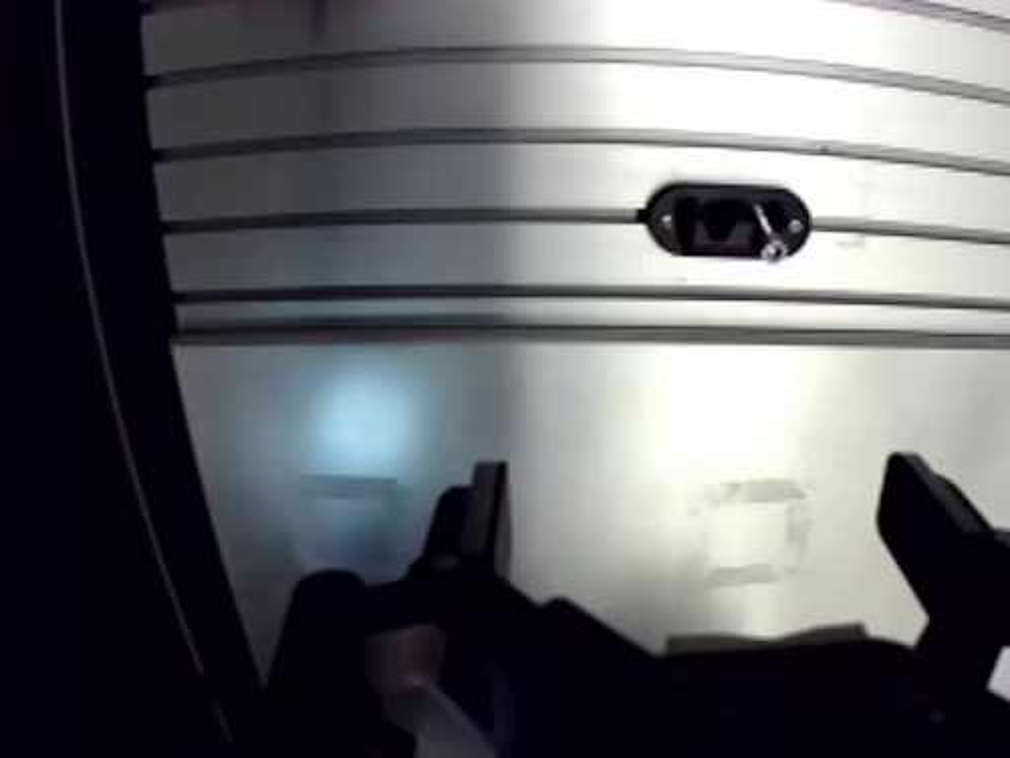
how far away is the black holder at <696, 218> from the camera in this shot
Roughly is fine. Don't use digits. four hundred fifty-six millimetres
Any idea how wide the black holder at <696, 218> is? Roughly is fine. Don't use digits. forty-five millimetres
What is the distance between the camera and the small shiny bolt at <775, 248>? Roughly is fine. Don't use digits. four hundred sixty-one millimetres
